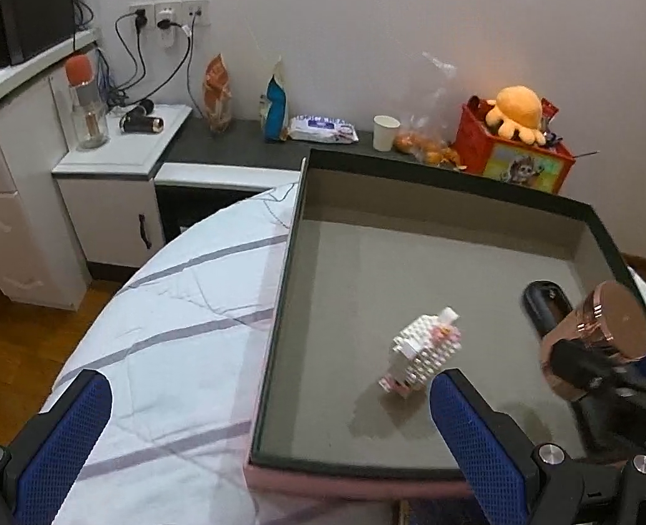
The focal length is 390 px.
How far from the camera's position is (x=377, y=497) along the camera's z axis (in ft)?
0.54

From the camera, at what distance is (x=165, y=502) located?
0.507 feet

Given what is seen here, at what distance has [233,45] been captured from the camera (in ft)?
3.13

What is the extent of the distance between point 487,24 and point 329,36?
465mm

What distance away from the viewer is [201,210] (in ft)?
3.04

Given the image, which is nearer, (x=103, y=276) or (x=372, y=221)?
(x=372, y=221)

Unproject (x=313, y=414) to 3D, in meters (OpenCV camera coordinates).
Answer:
(-0.004, 0.085, 0.204)

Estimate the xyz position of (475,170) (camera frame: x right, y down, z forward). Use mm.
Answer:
(431, -253, 997)

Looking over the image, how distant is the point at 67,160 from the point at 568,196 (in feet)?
5.58

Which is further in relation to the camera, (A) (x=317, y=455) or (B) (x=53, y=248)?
(B) (x=53, y=248)

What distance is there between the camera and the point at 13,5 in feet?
1.71

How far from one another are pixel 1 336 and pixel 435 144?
148.6cm

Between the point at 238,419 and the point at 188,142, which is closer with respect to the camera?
the point at 238,419

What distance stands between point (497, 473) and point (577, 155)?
57.86 inches

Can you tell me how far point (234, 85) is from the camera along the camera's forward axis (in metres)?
1.04

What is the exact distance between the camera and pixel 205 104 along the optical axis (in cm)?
99.3

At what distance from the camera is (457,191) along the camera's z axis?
0.31 m
